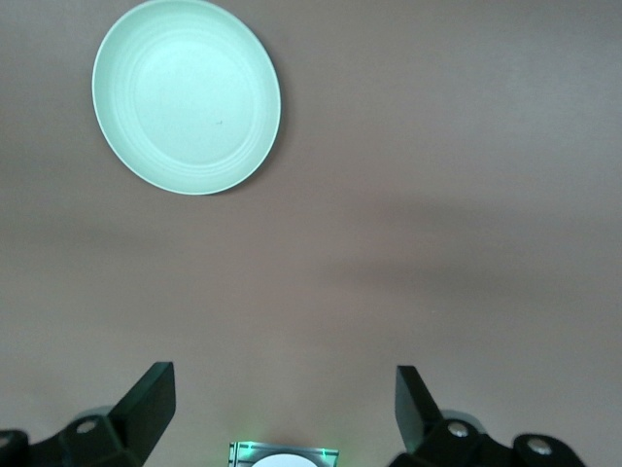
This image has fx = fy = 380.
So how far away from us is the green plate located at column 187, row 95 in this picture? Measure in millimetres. approx. 472 millimetres
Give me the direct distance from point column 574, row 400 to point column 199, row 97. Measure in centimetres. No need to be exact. approx. 76 centimetres
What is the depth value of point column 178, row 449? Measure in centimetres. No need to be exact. approx. 66 centimetres
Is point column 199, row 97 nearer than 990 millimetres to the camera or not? yep
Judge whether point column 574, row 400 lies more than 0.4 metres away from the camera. yep
